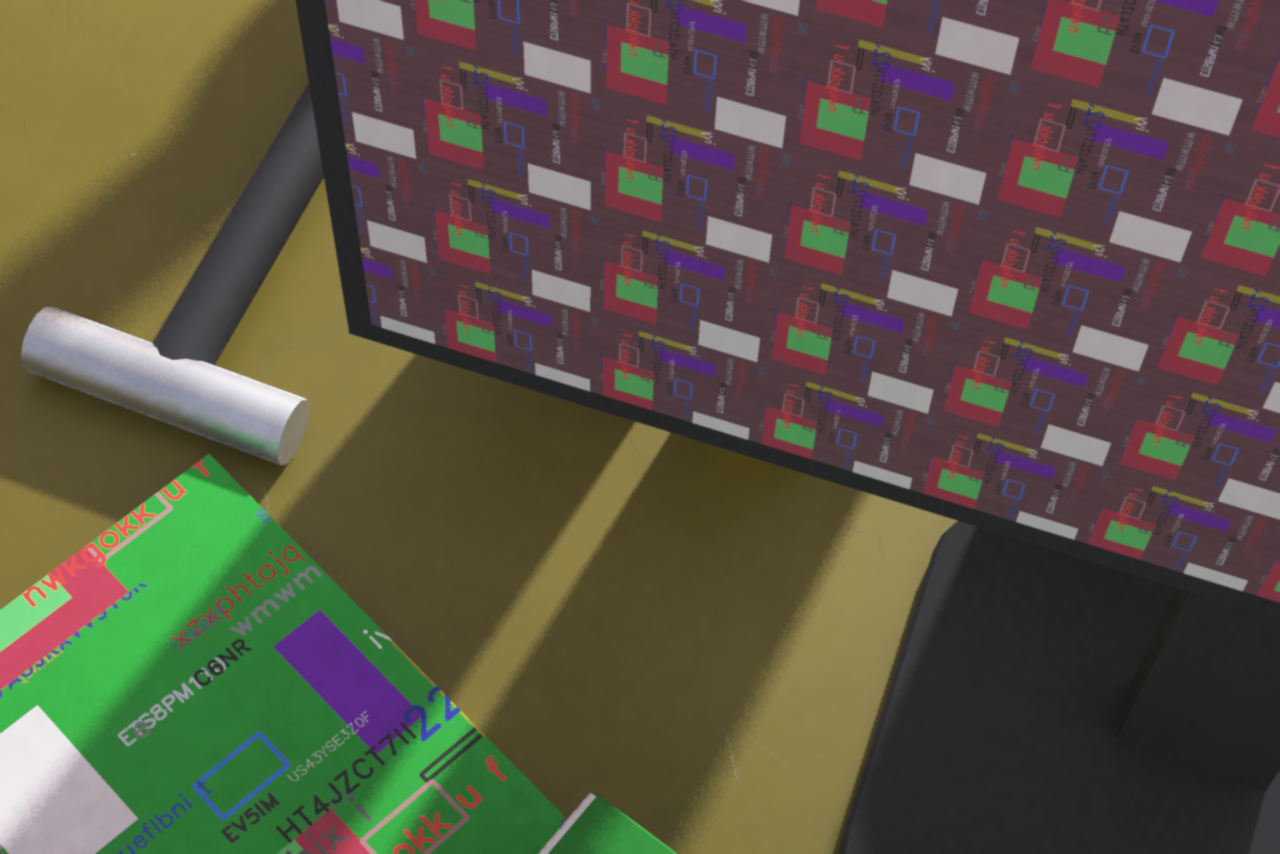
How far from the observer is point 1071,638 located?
876mm

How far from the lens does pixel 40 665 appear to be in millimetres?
861

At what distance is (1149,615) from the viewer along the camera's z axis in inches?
34.71

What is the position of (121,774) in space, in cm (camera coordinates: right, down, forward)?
(-18.3, 12.3, 84.1)

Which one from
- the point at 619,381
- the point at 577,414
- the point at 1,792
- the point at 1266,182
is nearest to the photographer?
the point at 1266,182

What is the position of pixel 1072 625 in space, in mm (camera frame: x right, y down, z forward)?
(160, 73, 879)

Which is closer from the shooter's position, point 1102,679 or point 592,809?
point 592,809

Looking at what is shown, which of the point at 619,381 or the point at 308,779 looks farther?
the point at 308,779

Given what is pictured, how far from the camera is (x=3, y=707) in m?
0.853

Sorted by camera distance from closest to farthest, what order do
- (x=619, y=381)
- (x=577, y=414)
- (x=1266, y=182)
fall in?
1. (x=1266, y=182)
2. (x=619, y=381)
3. (x=577, y=414)

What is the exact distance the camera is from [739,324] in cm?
68.8

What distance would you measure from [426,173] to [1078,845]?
13.60 inches

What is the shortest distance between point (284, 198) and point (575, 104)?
350mm

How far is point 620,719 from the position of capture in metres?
0.868

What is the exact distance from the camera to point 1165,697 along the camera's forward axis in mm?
813

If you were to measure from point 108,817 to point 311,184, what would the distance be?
10.80 inches

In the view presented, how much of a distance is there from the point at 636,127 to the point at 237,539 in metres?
0.326

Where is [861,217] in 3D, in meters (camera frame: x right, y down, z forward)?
(0.058, -0.055, 0.625)

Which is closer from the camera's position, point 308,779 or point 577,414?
point 308,779

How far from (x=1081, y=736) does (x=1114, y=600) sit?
0.188 ft

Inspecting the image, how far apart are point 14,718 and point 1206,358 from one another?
45.1cm

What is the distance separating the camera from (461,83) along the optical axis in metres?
0.635

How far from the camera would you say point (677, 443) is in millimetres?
926
